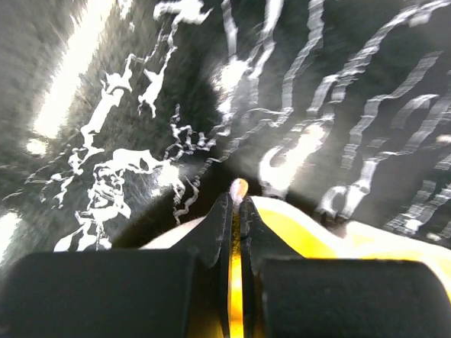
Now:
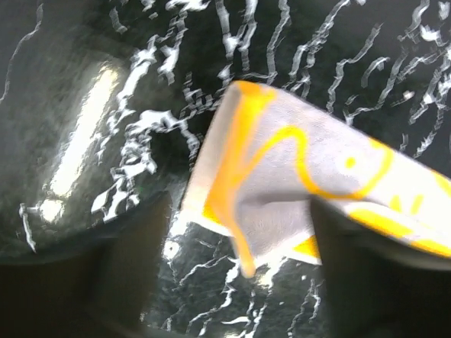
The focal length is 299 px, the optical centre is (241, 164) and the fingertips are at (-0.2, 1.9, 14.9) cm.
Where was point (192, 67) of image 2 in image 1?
[181, 98]
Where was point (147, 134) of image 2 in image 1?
[120, 176]
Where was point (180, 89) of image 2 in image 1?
[164, 125]
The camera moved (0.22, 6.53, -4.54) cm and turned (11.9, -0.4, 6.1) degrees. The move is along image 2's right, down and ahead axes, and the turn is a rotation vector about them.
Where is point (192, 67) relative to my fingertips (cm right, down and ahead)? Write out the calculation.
Match in image 1: (181, 98)
Lens distortion: small
Corrected for the turn = (181, 98) rotated by (-11.9, 0.4, -6.1) degrees = (181, 168)
Shift in y = 168 - 67 = 101 px
Pixels from centre = 168 - 164 = 4 px
Depth = (focal length * move down - pixels from centre * move ahead) / shift = (299 * 6.53 - 4 * (-4.54)) / 101 = (1952.47 - (-18.16)) / 101 = 1970.63 / 101 = 19.5 cm
Right of the camera = (x - centre x) * depth / focal length = (192 - 241) * 19.5 / 299 = -3.2 cm
Down from the camera = (y - centre y) * depth / focal length = (67 - 164) * 19.5 / 299 = -6.3 cm
From the fingertips = (right, down, depth) - fingertips = (-3.2, -6.3, 19.5) - (-0.2, 1.9, 14.9) = (-3.0, -8.2, 4.6) cm
Between the fingers? no
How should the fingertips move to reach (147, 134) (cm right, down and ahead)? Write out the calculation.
Match in image 1: (120, 176)
Lens distortion: small
Corrected for the turn = (120, 176) rotated by (-11.9, 0.4, -6.1) degrees = (124, 253)
Shift in y = 253 - 134 = 119 px
Pixels from centre = 253 - 164 = 89 px
Depth = (focal length * move down - pixels from centre * move ahead) / shift = (299 * 6.53 - 89 * (-4.54)) / 119 = (1952.47 - (-404.06)) / 119 = 2356.53 / 119 = 19.8 cm
Right of the camera = (x - centre x) * depth / focal length = (147 - 241) * 19.8 / 299 = -6.2 cm
Down from the camera = (y - centre y) * depth / focal length = (134 - 164) * 19.8 / 299 = -2.0 cm
From the fingertips = (right, down, depth) - fingertips = (-6.2, -2.0, 19.8) - (-0.2, 1.9, 14.9) = (-6.0, -3.9, 4.9) cm
Between the fingers? no
